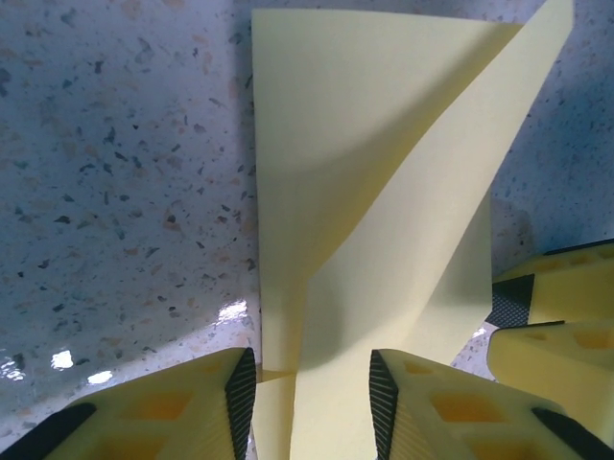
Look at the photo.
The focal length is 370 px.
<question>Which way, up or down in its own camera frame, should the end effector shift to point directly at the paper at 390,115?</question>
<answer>Up</answer>
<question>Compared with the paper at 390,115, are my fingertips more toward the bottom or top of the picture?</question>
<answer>Bottom</answer>
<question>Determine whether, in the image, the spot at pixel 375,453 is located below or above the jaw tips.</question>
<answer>Below</answer>
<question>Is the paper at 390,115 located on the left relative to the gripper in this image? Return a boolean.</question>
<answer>False</answer>
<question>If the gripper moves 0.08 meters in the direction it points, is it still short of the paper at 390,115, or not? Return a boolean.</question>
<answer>False</answer>
